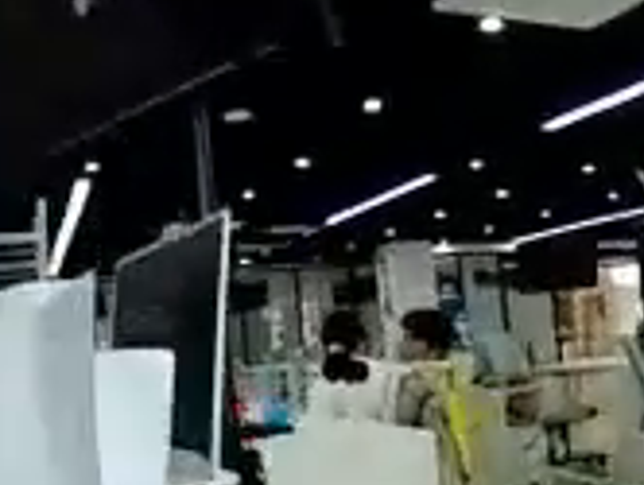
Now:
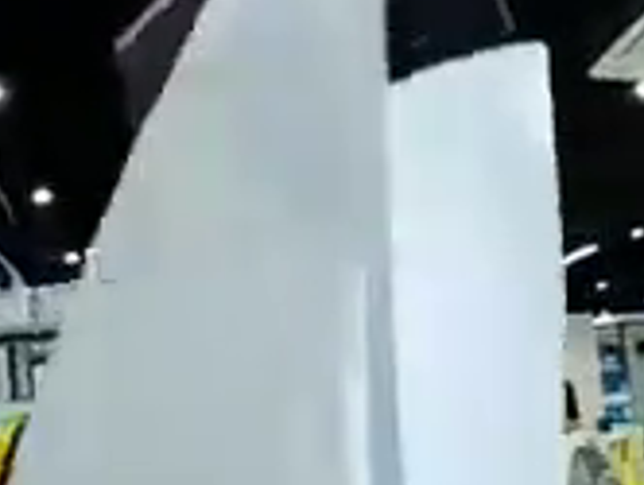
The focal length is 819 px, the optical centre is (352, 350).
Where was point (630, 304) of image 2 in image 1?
[468, 234]
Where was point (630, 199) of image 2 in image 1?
[470, 131]
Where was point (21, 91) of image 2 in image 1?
out of view
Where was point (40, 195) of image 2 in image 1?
out of view
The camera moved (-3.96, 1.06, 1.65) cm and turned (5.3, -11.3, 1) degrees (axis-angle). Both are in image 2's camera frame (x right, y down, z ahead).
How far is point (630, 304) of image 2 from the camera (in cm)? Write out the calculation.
Match in image 1: (468, 234)
Lens distortion: too large to triangulate
Depth by eye: about 525.7 cm
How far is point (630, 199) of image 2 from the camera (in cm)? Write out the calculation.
Match in image 1: (470, 131)
Lens distortion: too large to triangulate
Depth by eye: about 531.5 cm
